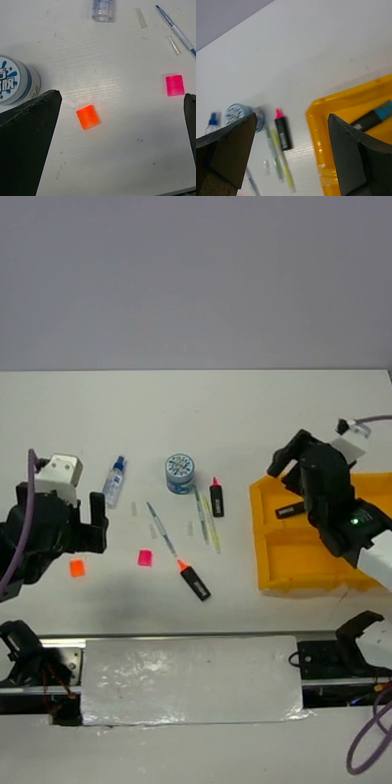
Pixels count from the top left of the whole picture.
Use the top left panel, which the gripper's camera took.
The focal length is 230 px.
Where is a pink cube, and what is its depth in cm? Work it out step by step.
Location: (175, 85)
Edges: (174, 75), (176, 96)
Apparent size = sqrt((176 - 174)^2 + (96 - 75)^2) = 21 px
Physical size ≈ 3.2 cm
Distance from the camera = focal length * physical size / apparent size = 230 * 3.2 / 21 = 35.0 cm
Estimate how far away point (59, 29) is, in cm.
36.8
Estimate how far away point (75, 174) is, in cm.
33.7
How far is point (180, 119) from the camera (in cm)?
35.6
